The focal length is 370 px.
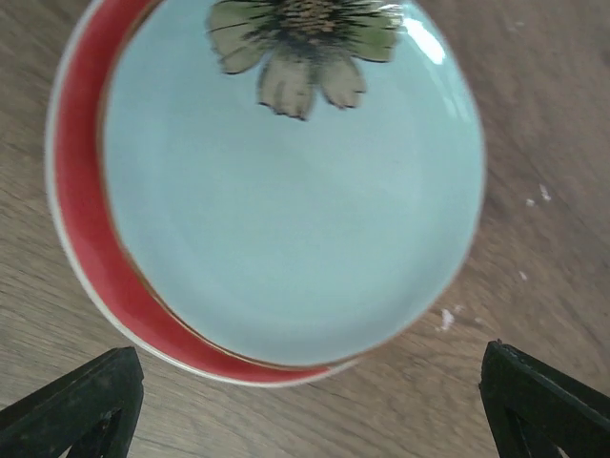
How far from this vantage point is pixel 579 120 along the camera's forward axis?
320mm

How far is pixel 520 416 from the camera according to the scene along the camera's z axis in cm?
7.8

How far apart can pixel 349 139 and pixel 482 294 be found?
17.2 centimetres

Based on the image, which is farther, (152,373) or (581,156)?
(581,156)

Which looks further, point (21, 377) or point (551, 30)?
point (551, 30)

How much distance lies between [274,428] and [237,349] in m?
0.08

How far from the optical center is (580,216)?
1.092 ft

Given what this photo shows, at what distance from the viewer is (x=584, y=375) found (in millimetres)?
358

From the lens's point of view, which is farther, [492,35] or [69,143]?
[492,35]

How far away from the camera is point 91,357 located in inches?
6.89

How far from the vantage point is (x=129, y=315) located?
153 millimetres

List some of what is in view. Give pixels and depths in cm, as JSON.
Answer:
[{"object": "mint plate", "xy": [286, 191], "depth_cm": 18.8}]

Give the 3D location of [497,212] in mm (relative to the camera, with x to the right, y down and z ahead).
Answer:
(144, -15, 285)

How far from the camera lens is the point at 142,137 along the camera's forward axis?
146mm

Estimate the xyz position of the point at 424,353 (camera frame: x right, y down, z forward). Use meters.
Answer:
(0.083, 0.087, 0.266)

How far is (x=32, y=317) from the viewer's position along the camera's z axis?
164 millimetres

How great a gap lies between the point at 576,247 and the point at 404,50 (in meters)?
0.26

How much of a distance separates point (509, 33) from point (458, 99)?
0.12m
